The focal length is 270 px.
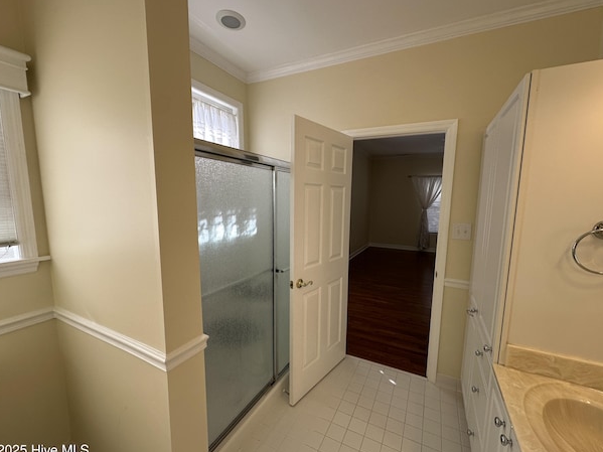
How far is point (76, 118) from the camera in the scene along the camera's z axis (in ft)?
3.61

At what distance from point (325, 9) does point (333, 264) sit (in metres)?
1.64

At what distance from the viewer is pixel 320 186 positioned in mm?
1830

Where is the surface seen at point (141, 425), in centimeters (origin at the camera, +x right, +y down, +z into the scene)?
(-66, 82, 111)

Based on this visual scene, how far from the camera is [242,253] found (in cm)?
165

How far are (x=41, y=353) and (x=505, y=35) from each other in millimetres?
3111

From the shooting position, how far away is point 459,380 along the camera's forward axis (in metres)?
1.96

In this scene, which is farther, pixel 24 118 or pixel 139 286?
pixel 24 118

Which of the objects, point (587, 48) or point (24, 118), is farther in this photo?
point (587, 48)

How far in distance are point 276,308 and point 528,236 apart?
5.20 ft

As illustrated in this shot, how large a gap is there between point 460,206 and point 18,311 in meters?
2.53

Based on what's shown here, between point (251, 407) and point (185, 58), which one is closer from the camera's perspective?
point (185, 58)

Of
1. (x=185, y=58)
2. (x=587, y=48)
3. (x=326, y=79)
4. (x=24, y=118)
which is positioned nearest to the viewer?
(x=185, y=58)

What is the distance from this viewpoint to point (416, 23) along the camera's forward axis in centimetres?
170

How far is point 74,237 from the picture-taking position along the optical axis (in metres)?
1.22

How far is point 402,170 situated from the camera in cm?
677

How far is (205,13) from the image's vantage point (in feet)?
5.46

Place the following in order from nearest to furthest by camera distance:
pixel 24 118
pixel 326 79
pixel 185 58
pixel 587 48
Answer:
pixel 185 58 → pixel 24 118 → pixel 587 48 → pixel 326 79

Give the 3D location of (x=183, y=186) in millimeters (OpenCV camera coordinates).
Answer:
(-421, -140, 975)

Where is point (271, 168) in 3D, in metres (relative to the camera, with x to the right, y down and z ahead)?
(-0.20, -0.38, 1.80)

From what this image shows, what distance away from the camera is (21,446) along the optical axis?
131 cm

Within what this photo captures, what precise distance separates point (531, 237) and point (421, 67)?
1446 millimetres

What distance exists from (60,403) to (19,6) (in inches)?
74.7
